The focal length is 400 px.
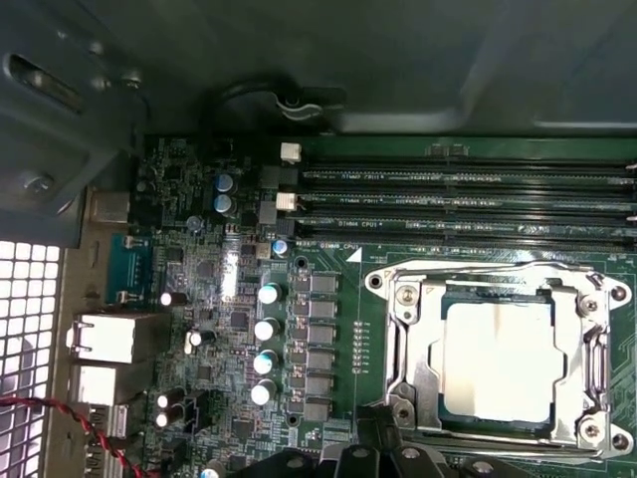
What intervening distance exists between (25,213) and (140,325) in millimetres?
55

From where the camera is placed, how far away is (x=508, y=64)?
11.5cm

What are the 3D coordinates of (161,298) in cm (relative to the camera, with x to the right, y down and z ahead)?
(-6.5, 2.2, 16.3)

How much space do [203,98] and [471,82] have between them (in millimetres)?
94

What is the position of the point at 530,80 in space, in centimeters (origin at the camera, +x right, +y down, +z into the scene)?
(6.6, -5.1, 12.2)

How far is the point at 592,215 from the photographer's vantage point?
0.153 m

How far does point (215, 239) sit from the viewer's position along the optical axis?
0.169 m

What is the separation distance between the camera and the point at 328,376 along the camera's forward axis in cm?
16.1

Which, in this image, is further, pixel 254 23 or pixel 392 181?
pixel 392 181

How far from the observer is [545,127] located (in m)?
0.153

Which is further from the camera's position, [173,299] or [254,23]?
[173,299]

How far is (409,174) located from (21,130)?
130mm

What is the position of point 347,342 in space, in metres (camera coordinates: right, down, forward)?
(0.012, 0.040, 0.162)

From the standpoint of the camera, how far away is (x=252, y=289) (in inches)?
6.54

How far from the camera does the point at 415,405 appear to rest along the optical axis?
15.6 centimetres

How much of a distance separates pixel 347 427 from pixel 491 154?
0.413ft

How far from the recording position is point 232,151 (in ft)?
0.559

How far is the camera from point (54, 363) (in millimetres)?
146

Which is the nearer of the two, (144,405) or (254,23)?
(254,23)

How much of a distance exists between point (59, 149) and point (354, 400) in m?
0.137

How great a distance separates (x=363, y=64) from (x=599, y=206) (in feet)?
0.357
